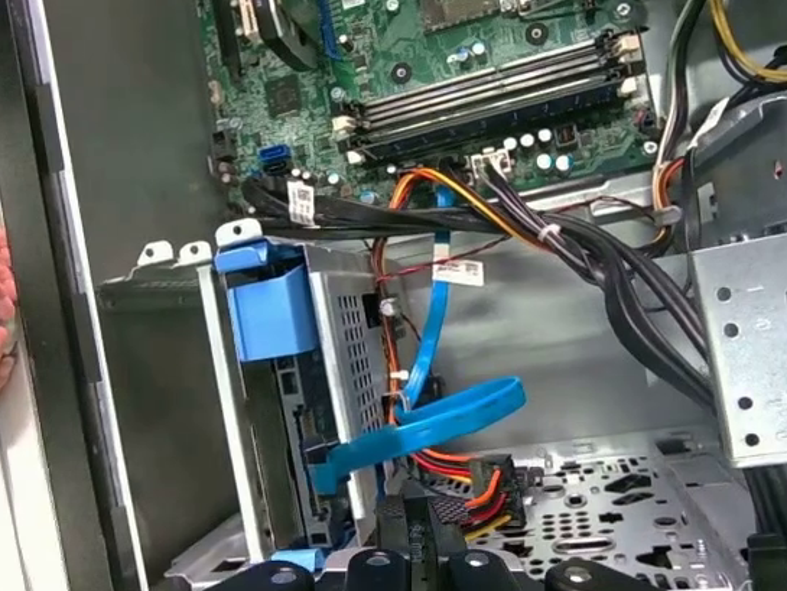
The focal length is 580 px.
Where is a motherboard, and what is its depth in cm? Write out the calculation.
Position in the image: (363, 64)
Edges: (207, 80), (641, 54)
Size in the image = sqrt((641 - 207)**2 + (80 - 54)**2) = 435 px
Actual size ~ 24.8 cm
Depth = focal length * actual size / size in the image = 580 * 24.8 / 435 = 33.1 cm
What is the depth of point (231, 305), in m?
0.197
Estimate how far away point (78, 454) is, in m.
0.198
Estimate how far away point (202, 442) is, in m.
0.280
